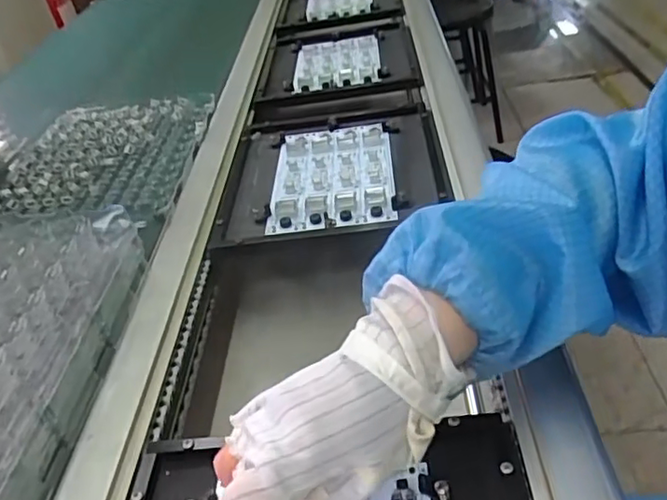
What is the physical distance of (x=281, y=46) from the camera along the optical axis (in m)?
1.031

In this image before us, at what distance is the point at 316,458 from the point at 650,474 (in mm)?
1121

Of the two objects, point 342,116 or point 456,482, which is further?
point 342,116

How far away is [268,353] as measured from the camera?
0.600m

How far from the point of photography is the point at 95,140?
74.5 centimetres

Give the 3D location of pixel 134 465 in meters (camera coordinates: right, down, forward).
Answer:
(-0.128, 0.139, 0.390)

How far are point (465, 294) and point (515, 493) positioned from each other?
12.9 centimetres

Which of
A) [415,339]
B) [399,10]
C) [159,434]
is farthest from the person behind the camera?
[399,10]

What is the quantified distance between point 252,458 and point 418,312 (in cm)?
11.0

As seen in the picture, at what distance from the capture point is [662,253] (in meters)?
0.336

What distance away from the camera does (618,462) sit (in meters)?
1.158

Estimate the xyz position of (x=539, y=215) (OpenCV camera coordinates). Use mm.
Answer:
(106, -18, 309)

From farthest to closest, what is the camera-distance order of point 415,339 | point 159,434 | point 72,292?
point 72,292 > point 159,434 > point 415,339

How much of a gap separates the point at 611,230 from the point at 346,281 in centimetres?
34.1

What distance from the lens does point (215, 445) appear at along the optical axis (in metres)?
0.388

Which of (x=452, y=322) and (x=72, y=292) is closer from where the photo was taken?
(x=452, y=322)

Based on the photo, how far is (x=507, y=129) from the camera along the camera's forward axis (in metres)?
2.471

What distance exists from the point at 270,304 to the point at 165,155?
0.215 m

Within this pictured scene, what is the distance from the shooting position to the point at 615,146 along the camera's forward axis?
1.132 feet

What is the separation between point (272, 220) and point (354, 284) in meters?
0.120

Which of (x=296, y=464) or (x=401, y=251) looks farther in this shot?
(x=401, y=251)

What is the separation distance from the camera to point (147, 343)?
0.472 metres

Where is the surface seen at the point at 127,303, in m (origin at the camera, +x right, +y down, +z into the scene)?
(-0.172, 0.045, 0.507)
